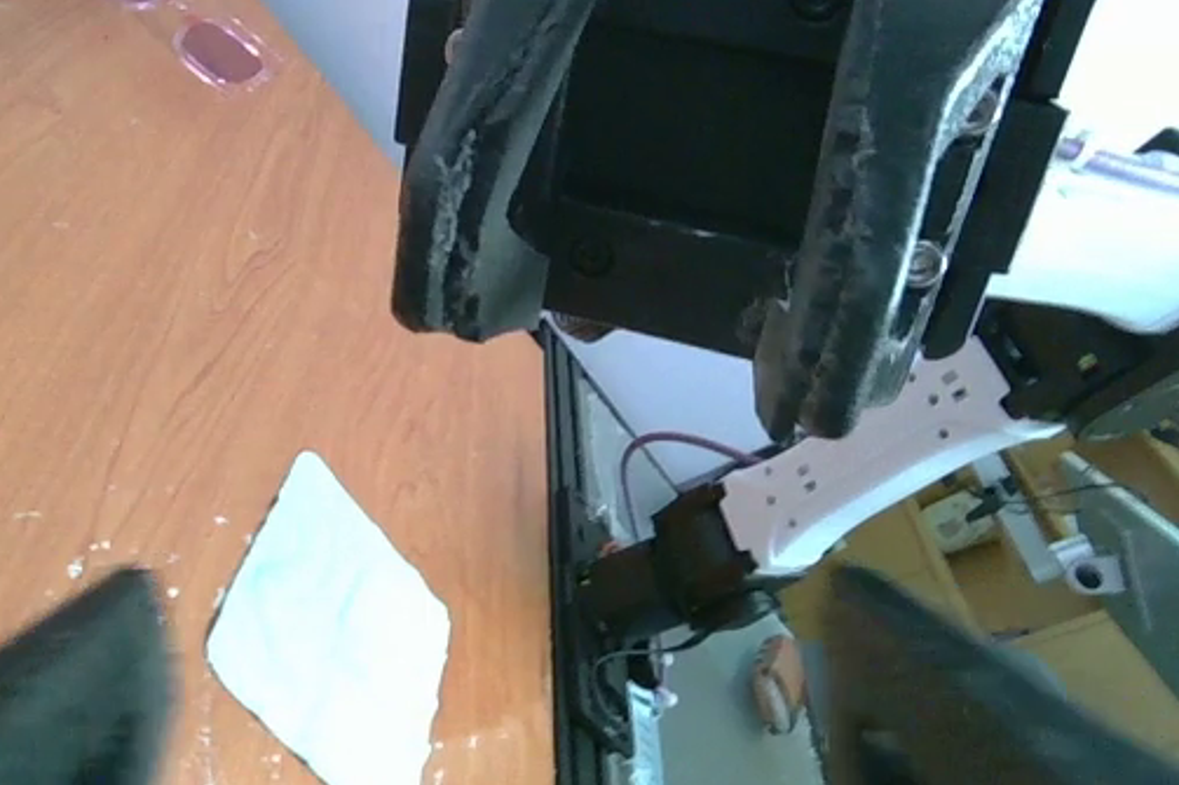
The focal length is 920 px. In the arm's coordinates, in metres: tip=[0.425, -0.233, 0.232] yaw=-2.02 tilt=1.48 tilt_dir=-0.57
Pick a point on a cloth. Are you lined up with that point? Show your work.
Cloth: at (331, 633)
Spot straight below the gripper: below the image
Offset right in the image ≈ 0.184 m
Offset up in the image ≈ 0.203 m
Image right, in the arm's axes = (cos(yaw), sin(yaw)) = (cos(-2.02), sin(-2.02)) = (-0.434, -0.901)
Image up, in the arm's axes = (-sin(yaw), cos(yaw)) = (0.901, -0.434)
Move = offset right × image right + offset up × image up = 0.184 × (-0.434, -0.901) + 0.203 × (0.901, -0.434) = (0.103, -0.254) m
Target = tip + move = (0.425, -0.233) + (0.103, -0.254) = (0.528, -0.487) m
Distance to move = √(0.103² + (-0.254)²) = 0.274 m
Lined up (within 0.02 m)? 0.274 ≥ 0.02, so no
